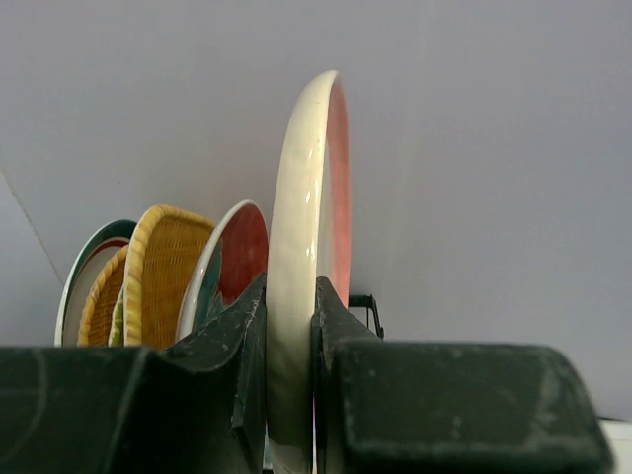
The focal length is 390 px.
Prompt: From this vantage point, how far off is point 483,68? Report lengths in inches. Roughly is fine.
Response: 12 inches

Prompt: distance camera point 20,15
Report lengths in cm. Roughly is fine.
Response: 29 centimetres

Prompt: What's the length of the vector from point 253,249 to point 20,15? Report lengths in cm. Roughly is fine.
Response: 26 centimetres

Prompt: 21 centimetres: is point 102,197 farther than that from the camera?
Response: Yes

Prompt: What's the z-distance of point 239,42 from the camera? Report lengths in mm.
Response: 304 millimetres

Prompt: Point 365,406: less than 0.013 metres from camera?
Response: No

